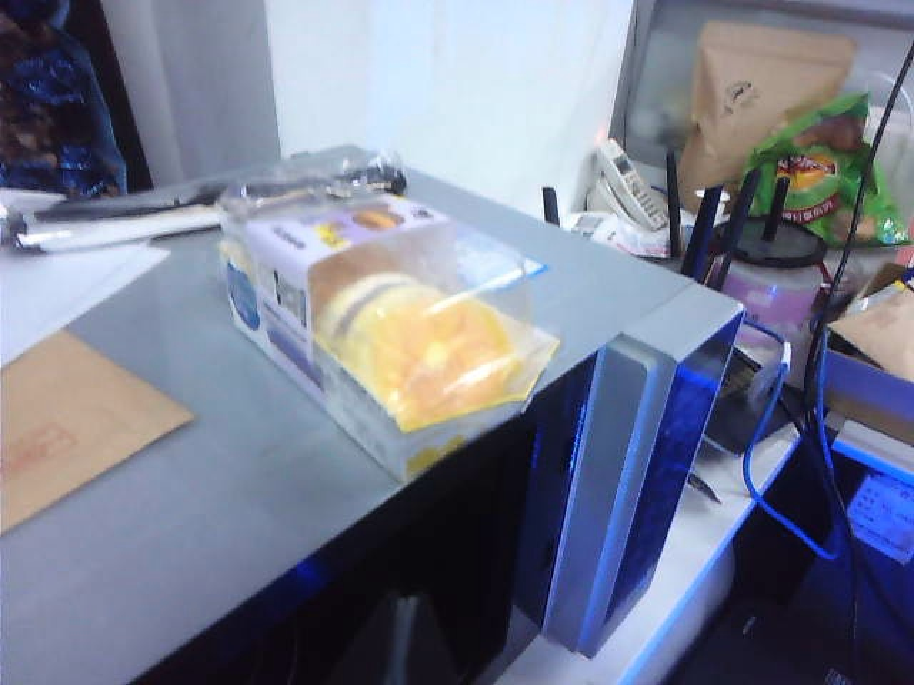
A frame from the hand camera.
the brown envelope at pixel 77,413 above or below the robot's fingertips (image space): above
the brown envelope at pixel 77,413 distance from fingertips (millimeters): 186
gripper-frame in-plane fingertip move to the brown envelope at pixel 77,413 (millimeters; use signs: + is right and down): (-130, 53)
